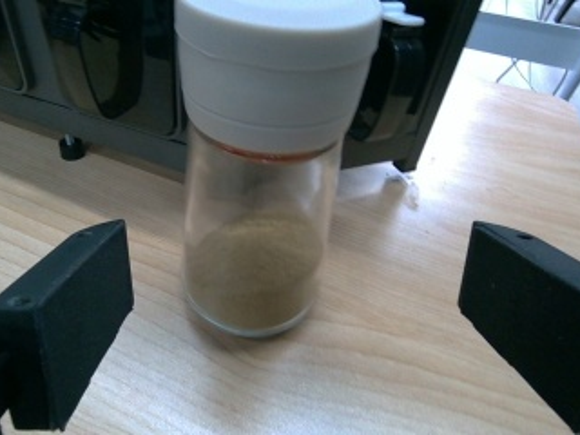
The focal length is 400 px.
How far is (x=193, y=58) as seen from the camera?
0.10m

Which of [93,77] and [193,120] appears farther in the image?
[93,77]

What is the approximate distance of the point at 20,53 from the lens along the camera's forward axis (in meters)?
0.21

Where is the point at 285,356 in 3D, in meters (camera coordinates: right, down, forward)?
(-0.002, 0.063, 0.178)

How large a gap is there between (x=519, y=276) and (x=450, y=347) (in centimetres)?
12.7

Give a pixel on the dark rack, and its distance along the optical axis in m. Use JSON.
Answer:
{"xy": [104, 73], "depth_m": 0.183}

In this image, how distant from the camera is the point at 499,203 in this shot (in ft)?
0.93

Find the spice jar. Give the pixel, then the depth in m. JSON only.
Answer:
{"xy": [267, 171], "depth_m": 0.121}

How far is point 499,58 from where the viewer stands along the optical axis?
87.52 inches

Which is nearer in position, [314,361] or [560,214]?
[314,361]

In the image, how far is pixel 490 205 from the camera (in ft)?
0.92

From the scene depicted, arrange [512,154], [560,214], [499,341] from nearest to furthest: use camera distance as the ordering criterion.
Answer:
[499,341] → [560,214] → [512,154]

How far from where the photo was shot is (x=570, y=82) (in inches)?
64.02

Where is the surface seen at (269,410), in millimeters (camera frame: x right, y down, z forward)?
(-9, 79, 161)

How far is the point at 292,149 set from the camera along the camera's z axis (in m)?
0.11

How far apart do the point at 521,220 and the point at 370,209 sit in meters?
0.10

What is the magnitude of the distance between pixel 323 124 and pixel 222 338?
0.378ft

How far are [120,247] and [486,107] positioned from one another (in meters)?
0.40

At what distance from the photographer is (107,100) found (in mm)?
192
